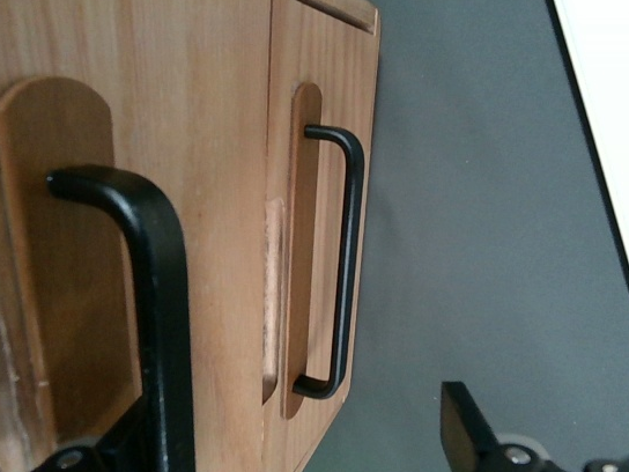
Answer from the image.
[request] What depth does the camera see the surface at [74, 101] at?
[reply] 117 mm.
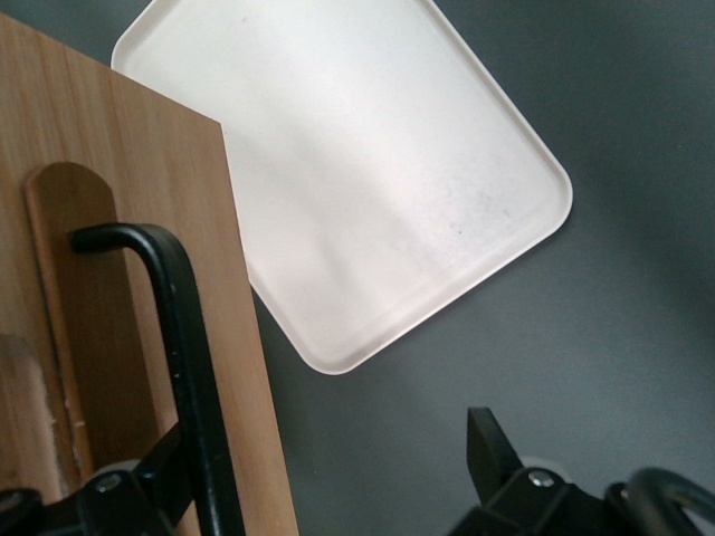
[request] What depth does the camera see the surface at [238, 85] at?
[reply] 394 mm.
